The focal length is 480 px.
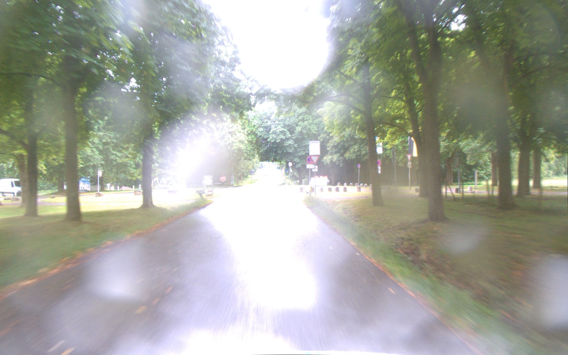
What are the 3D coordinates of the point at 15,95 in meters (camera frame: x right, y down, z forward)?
(-10.08, -2.79, 17.63)

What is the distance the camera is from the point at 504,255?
10.1m

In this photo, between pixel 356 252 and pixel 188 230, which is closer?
pixel 356 252

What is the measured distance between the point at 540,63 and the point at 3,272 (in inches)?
1000

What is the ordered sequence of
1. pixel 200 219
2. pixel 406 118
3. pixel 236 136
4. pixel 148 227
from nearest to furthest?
pixel 148 227, pixel 200 219, pixel 406 118, pixel 236 136

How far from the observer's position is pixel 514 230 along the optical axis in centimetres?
1316

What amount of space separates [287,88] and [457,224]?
521 inches

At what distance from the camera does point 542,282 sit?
8.04 meters

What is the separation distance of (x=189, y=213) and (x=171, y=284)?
45.8ft

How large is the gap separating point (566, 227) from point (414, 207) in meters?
10.4

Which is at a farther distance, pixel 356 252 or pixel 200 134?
pixel 200 134

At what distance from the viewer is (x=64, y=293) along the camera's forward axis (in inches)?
250

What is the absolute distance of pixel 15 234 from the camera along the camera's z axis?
14408 mm

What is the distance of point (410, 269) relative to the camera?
878 centimetres

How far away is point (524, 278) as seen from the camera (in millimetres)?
8362

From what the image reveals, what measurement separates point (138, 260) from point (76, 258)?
171 centimetres

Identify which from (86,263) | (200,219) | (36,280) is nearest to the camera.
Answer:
(36,280)

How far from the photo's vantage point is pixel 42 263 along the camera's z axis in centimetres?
847

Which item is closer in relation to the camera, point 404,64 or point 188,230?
point 188,230

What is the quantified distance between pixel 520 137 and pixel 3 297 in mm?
30046

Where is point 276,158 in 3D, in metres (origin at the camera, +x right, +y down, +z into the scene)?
(-1.92, -2.47, 75.78)

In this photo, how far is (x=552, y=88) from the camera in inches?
847

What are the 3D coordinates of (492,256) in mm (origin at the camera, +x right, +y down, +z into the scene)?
(4259, 1629, 9988)
